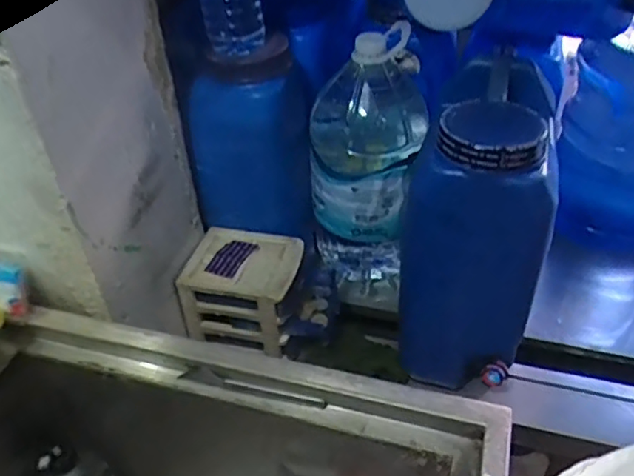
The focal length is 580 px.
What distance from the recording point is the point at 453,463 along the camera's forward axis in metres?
0.562

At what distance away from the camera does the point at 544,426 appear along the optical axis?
0.834 m

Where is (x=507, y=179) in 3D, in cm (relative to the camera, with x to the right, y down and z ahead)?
(20.0, -6.2, 60.9)

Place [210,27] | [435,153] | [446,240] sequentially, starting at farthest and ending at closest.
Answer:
[210,27], [446,240], [435,153]

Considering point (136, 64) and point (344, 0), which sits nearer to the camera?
point (136, 64)

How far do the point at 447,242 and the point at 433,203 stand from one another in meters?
0.059

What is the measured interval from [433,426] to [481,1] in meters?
0.535

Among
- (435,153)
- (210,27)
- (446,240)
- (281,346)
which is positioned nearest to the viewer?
(435,153)

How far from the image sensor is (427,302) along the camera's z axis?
0.807 meters

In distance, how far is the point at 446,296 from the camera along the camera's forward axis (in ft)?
2.563

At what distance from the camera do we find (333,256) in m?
1.030

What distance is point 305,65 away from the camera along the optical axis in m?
0.948

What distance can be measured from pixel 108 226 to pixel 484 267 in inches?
17.79

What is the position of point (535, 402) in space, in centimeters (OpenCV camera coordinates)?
(32.5, 24.5, 85.9)

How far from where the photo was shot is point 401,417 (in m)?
0.593

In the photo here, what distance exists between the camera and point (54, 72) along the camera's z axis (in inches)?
22.26

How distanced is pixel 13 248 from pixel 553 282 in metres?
0.949

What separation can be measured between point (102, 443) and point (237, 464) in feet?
1.129

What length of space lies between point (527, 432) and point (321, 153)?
0.520 m

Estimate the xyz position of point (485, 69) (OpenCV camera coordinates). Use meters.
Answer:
(0.225, -0.225, 0.773)

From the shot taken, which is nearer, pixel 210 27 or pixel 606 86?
pixel 210 27

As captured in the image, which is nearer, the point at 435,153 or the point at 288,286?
the point at 435,153

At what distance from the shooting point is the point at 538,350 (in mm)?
951
